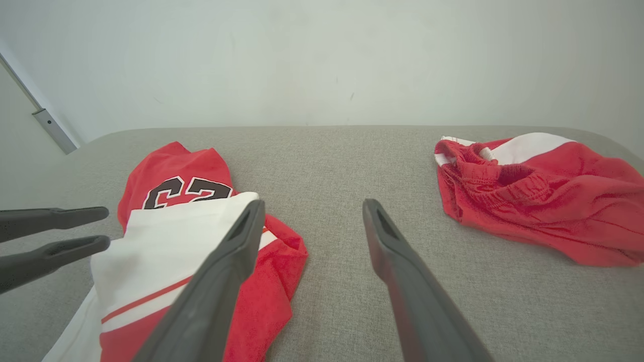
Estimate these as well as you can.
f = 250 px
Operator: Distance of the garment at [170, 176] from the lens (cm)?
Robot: 26.5
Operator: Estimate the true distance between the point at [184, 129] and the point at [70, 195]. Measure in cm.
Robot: 21.8
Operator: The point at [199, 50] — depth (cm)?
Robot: 57.0
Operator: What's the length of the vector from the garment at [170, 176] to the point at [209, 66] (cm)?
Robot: 43.5
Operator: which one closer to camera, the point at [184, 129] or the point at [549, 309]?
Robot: point at [549, 309]
